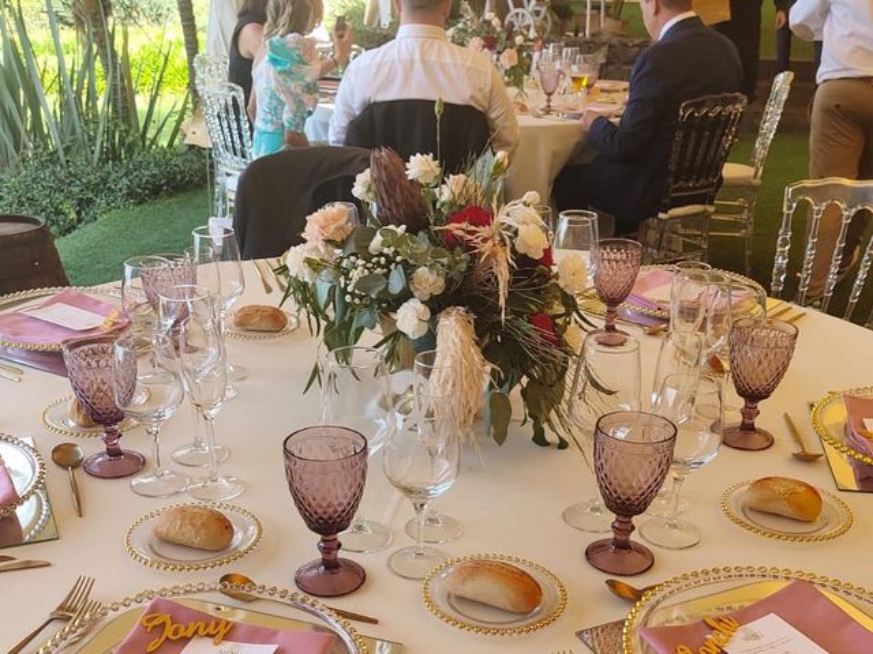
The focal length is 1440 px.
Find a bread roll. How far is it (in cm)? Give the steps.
Position in the image: (495, 586)
Edge pixels: (450, 575), (542, 596)
Size in pixels = √((542 − 450)² + (596 − 575)²) = 94 px
Actual size ≈ 9.0 cm
Depth = focal length × actual size ÷ size in pixels = 1440 × 9.0 ÷ 94 = 137.9 cm
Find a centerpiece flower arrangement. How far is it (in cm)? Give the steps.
Position in the image: (448, 285)
Edge pixels: (330, 206), (570, 367)
Size in pixels = √((570 − 330)² + (367 − 206)²) = 289 px
Actual size ≈ 33.6 cm
Depth = focal length × actual size ÷ size in pixels = 1440 × 33.6 ÷ 289 = 167.4 cm
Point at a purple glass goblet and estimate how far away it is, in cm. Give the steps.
Position in the image: (328, 500)
Edge pixels: (323, 425), (330, 596)
Size in pixels = √((330 − 323)² + (596 − 425)²) = 171 px
Actual size ≈ 16.5 cm
Depth = focal length × actual size ÷ size in pixels = 1440 × 16.5 ÷ 171 = 138.9 cm
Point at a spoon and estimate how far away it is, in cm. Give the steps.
Position in the image: (254, 597)
Edge pixels: (218, 579), (378, 623)
Size in pixels = √((378 − 218)² + (623 − 579)²) = 166 px
Actual size ≈ 16.4 cm
Depth = focal length × actual size ÷ size in pixels = 1440 × 16.4 ÷ 166 = 142.3 cm
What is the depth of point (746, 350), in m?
1.726
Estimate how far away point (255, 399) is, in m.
1.832
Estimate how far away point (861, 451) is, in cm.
168.0
